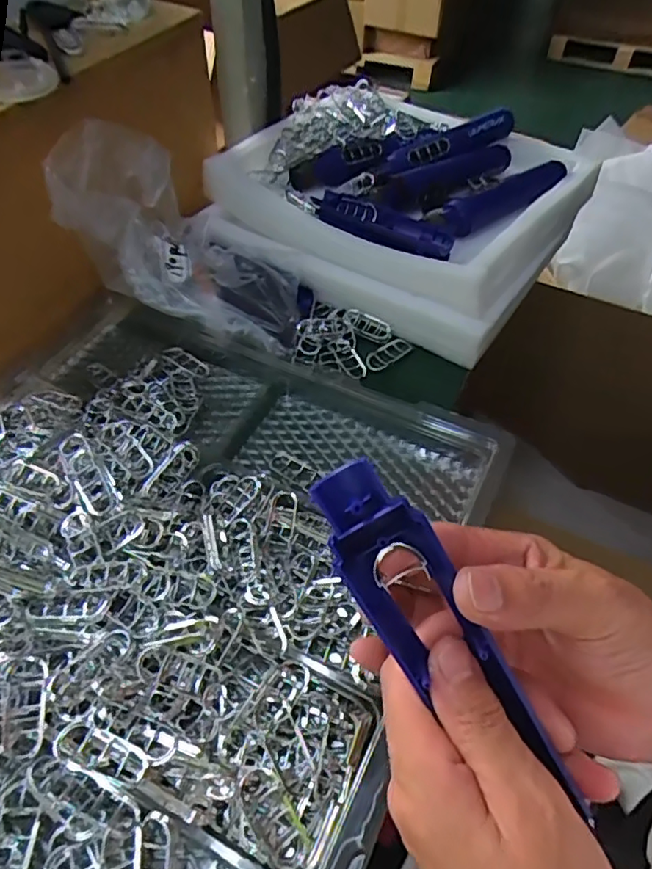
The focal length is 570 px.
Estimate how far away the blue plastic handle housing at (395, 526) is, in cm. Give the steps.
Edge pixels: (404, 499), (589, 827)
True size ~ 14.7 cm
Size in pixels = sqrt((589 - 404)**2 + (827 - 499)**2) = 377 px
Depth = focal length * true size / size in pixels = 570 * 14.7 / 377 = 22.2 cm
